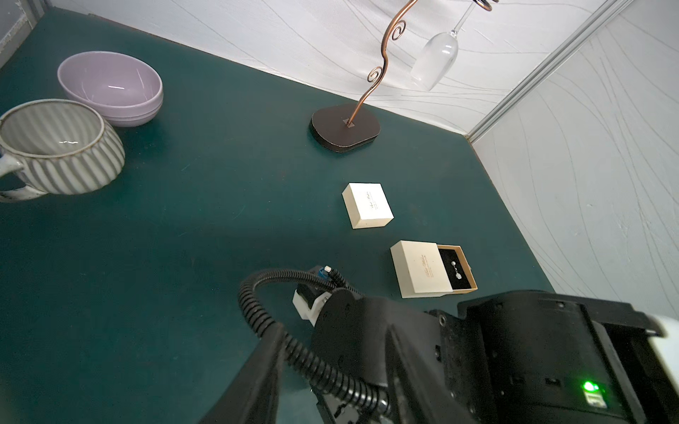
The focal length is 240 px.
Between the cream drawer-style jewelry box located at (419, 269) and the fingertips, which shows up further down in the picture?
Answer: the fingertips
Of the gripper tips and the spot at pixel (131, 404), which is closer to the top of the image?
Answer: the gripper tips
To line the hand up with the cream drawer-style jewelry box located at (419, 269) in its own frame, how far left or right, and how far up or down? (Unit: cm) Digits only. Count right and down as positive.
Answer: [14.9, 20.0]
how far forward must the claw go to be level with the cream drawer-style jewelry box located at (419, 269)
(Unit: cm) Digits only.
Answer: 26.7
